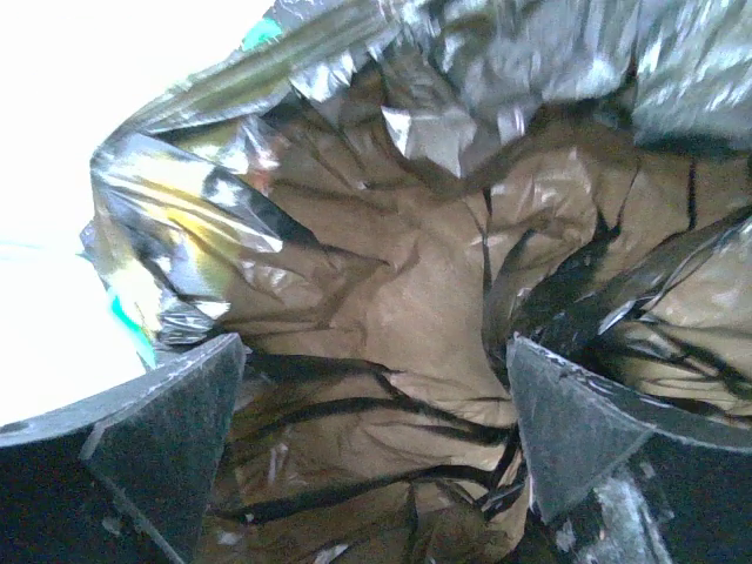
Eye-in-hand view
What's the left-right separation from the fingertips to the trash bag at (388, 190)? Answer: 0.6 centimetres to the right.
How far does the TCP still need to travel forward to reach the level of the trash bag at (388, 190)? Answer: 9.3 centimetres.
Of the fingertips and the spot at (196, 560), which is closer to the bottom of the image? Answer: The spot at (196, 560).
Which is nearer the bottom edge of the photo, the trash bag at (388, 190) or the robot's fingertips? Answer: The robot's fingertips.
